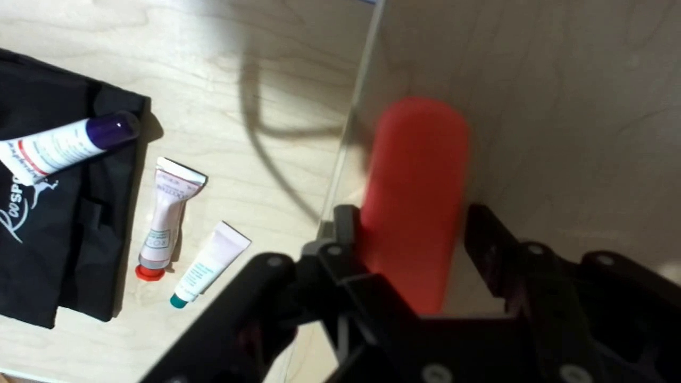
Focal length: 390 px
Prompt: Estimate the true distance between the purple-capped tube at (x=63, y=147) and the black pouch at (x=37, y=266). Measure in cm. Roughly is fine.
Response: 9

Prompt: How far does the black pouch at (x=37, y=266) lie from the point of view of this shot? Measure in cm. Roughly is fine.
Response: 25

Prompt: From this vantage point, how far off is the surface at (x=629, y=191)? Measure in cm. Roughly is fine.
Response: 16

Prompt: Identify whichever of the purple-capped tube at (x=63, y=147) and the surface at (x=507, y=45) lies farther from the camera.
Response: purple-capped tube at (x=63, y=147)

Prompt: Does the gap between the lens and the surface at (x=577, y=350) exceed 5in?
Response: No.

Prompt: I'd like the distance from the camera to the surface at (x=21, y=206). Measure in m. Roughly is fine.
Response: 0.24

